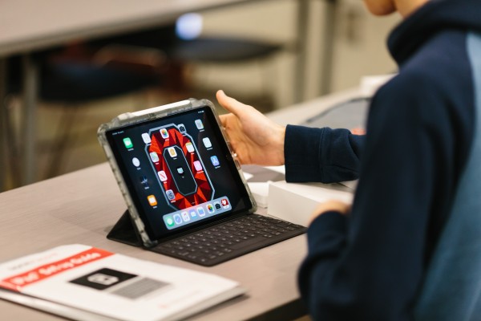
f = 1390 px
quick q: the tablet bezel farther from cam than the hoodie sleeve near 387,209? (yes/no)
Yes.

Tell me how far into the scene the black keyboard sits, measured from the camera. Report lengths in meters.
It's roughly 1.99 metres from the lens.

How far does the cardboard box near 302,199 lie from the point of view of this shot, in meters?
That's 2.05 metres.

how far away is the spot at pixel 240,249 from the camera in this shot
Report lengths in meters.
Estimated at 1.96 metres.

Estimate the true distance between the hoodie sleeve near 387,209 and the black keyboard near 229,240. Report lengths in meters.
Best guess: 0.41 metres.

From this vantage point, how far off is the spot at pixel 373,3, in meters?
The spot at pixel 373,3 sits about 1.77 metres away.

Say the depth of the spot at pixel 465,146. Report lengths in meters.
1.66 metres or so.

